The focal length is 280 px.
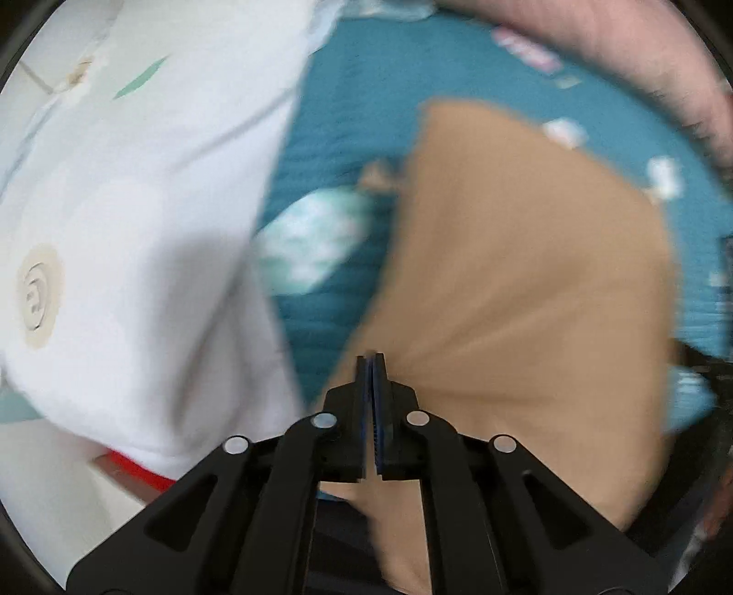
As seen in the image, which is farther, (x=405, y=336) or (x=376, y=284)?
(x=376, y=284)

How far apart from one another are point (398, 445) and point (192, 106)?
0.853ft

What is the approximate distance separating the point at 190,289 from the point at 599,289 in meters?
0.26

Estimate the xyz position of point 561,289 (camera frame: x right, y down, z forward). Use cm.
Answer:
(10.6, -0.4, 12.6)

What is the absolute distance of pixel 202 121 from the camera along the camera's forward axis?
0.16 metres

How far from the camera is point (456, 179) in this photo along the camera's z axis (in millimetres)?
124

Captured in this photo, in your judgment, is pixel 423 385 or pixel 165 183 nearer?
pixel 423 385

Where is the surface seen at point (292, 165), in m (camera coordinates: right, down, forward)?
(-0.063, -0.110, 0.211)

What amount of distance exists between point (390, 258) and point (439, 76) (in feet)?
0.72

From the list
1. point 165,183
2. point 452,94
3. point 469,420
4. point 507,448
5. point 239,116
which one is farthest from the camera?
point 452,94

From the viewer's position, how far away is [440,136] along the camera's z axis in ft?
0.41

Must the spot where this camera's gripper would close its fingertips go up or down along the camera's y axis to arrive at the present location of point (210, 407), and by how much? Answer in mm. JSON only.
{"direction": "down", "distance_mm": 42}

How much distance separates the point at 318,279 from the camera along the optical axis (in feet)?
0.64

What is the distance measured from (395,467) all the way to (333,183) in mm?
199

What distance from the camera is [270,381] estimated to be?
182 millimetres

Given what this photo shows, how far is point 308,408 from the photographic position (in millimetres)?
184

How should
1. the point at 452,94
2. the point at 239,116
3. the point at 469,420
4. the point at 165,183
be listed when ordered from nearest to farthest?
1. the point at 469,420
2. the point at 165,183
3. the point at 239,116
4. the point at 452,94

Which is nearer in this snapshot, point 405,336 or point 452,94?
point 405,336

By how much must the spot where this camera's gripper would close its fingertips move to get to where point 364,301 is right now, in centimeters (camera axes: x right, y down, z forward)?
(-0.2, -3.1, 6.3)

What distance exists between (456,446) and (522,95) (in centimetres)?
35.0

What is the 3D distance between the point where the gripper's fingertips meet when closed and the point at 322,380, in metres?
0.07

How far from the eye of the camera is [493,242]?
0.12m

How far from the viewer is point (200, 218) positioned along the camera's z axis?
16.3 cm

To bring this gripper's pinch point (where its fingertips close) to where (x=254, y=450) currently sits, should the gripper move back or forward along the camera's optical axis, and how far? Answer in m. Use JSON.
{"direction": "back", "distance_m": 0.066}

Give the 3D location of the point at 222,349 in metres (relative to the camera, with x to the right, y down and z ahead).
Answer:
(-0.099, 0.037, 0.171)

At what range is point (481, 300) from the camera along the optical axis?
125mm
